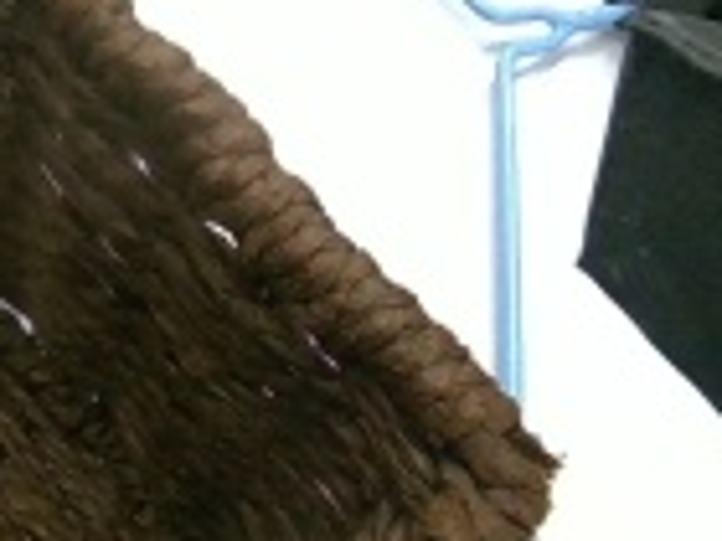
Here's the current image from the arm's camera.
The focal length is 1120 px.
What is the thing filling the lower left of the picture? A brown, rough-textured item with a thick, ridged edge
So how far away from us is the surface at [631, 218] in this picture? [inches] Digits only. 4.2
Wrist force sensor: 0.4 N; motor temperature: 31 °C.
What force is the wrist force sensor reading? The wrist force sensor is reading 0.4 N.
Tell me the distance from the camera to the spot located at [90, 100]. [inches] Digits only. 5.1
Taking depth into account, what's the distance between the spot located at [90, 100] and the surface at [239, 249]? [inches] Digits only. 1.1
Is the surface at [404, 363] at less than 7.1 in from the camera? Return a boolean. true
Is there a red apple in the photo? No, there is no red apple in the photo.
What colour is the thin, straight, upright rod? Light blue
